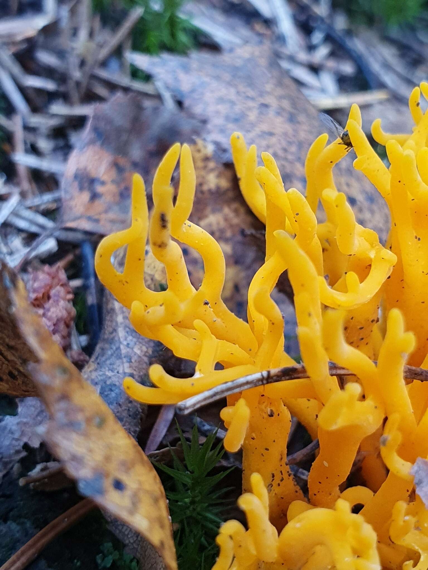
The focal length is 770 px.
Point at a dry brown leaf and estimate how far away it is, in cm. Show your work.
Pixel: (258, 113)
Edge pixels: (132, 52), (386, 209)
Size in pixels = sqrt((386 - 132)^2 + (209 - 52)^2) = 299 px
Actual size: about 4.1 cm
Depth = focal length * actual size / size in pixels = 770 * 4.1 / 299 = 10.6 cm
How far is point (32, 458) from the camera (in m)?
0.08
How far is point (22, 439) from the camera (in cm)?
8.1
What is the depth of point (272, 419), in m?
0.07
